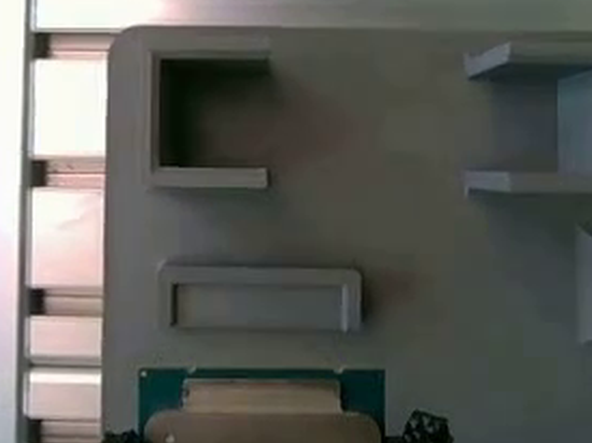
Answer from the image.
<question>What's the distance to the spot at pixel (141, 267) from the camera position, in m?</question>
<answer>About 0.257m.</answer>
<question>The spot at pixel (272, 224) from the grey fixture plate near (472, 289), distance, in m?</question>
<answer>About 0.063m.</answer>
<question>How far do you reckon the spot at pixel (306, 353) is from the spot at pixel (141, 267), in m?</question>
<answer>About 0.055m.</answer>
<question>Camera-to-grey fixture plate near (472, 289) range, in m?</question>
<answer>About 0.264m.</answer>
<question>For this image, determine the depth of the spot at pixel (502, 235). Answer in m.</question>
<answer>About 0.264m.</answer>
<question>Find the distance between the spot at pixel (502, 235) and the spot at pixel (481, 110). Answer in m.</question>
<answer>About 0.038m.</answer>
